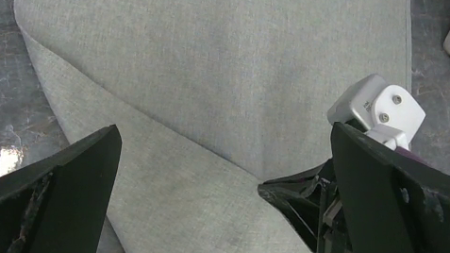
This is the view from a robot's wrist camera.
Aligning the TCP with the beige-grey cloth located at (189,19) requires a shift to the left.
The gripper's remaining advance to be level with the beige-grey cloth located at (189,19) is 22.6 cm.
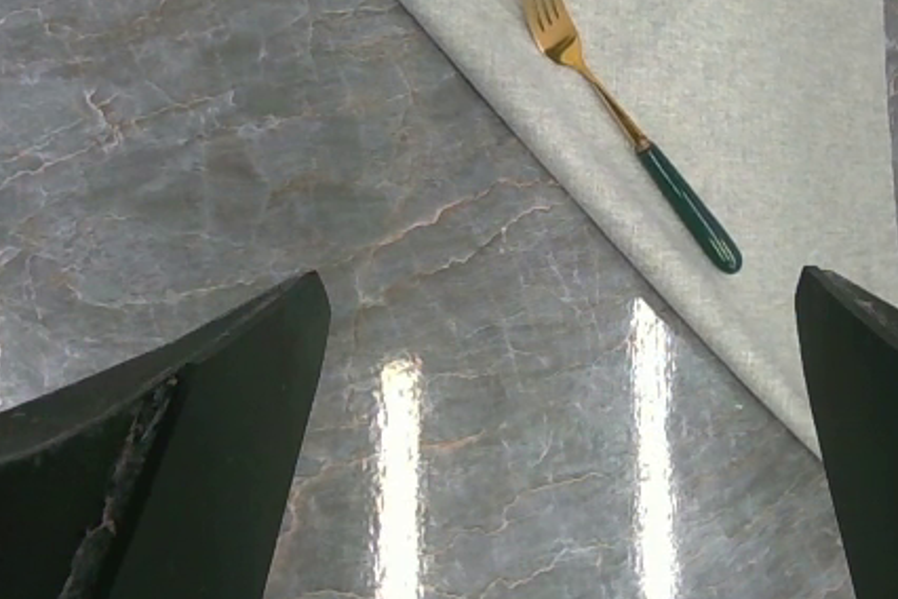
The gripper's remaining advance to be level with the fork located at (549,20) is 22.9 cm.
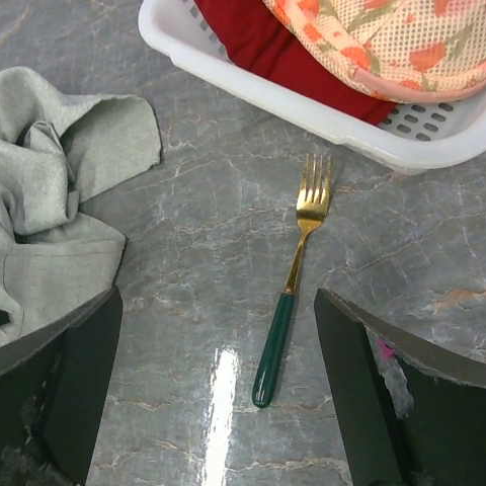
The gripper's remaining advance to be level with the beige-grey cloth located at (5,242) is 18.3 cm.
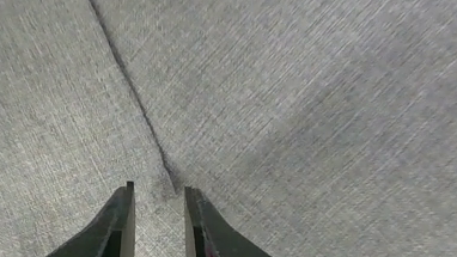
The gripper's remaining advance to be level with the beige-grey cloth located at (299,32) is 4.3 cm.
